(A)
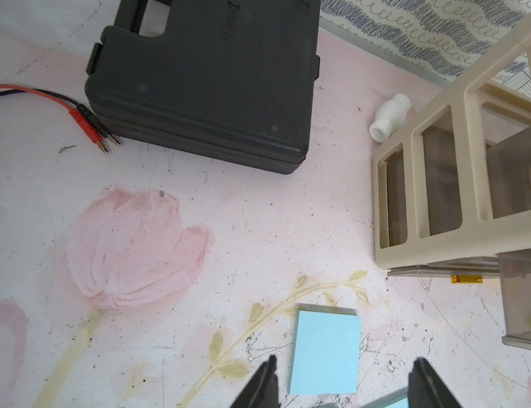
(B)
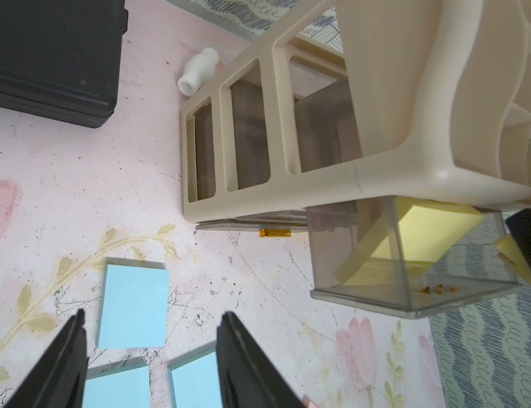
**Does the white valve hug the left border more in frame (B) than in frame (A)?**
yes

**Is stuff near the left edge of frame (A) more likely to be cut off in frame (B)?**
yes

